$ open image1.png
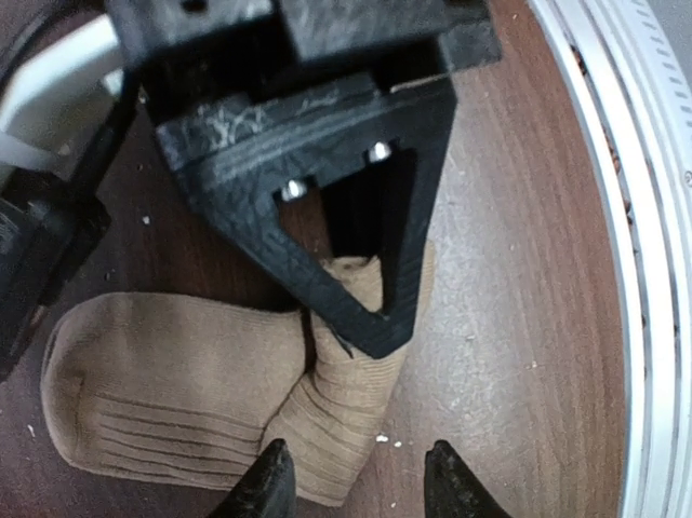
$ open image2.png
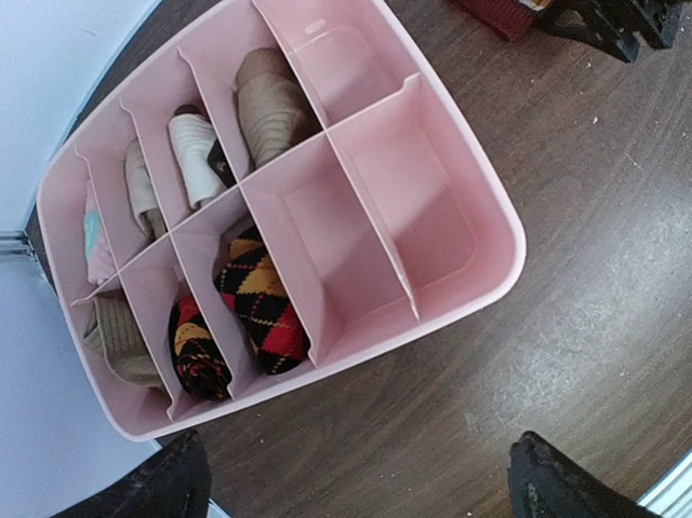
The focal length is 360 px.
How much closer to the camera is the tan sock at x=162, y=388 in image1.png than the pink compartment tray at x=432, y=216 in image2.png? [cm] 12 centimetres
